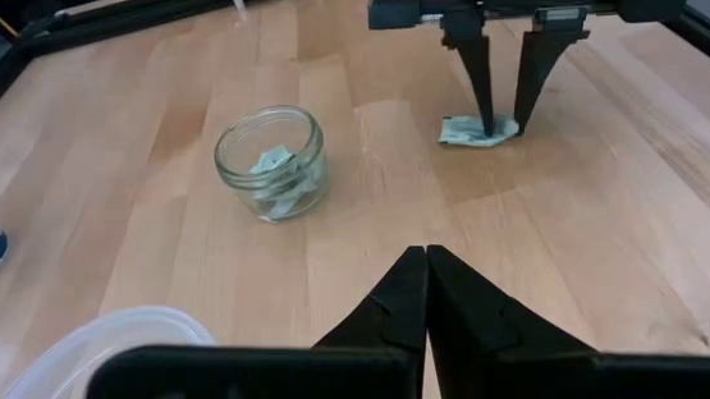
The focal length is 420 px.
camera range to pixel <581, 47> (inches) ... 14
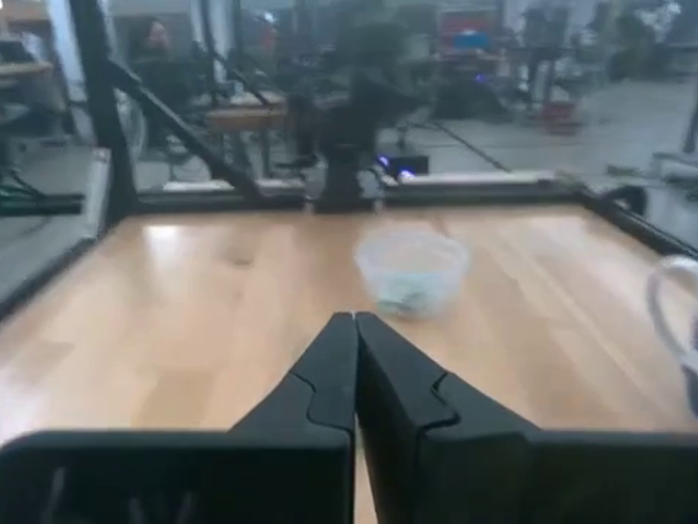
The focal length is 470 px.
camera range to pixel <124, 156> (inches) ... 28
